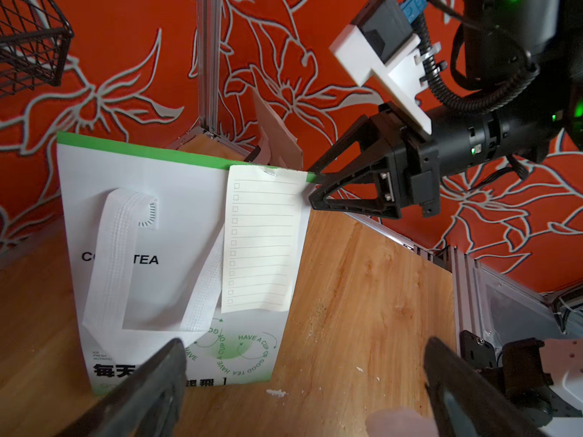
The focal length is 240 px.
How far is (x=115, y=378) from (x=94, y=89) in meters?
0.387

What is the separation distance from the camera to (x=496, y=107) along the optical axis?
16.7 cm

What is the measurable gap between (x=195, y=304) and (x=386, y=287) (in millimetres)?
401

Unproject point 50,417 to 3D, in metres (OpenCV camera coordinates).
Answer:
(-0.265, 0.206, 0.294)

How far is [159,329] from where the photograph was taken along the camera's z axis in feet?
0.701

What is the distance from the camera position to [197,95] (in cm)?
61.9

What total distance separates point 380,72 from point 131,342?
260mm

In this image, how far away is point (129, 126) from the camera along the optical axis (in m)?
0.485

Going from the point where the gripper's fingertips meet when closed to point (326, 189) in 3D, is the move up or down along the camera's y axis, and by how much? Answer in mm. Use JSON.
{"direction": "up", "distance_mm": 72}

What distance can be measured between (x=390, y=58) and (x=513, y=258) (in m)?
0.676

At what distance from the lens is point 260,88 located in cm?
58.0

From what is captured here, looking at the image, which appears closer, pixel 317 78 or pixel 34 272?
pixel 34 272

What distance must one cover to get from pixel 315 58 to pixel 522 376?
0.602m

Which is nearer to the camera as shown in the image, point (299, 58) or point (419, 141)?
point (419, 141)

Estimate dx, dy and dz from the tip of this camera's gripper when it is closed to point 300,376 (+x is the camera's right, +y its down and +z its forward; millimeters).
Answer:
(8, 175, 279)

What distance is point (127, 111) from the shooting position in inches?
18.38

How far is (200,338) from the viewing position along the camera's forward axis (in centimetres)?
27.2

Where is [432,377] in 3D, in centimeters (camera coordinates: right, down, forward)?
(5.2, 5.5, 8.8)

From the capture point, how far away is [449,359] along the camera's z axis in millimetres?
79

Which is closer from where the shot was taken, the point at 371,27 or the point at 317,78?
the point at 371,27

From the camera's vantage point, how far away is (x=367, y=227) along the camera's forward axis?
592 mm

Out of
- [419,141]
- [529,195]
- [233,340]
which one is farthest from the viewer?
[529,195]

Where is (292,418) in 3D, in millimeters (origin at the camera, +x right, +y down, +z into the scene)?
(3, 258, 344)

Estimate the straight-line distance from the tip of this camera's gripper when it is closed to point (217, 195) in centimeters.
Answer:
15.1

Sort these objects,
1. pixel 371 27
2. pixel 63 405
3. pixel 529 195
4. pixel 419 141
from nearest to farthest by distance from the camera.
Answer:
pixel 371 27 < pixel 419 141 < pixel 63 405 < pixel 529 195

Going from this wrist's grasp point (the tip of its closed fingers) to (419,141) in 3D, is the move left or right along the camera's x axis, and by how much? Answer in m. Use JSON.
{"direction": "right", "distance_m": 0.088}

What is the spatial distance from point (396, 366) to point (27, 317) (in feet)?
1.769
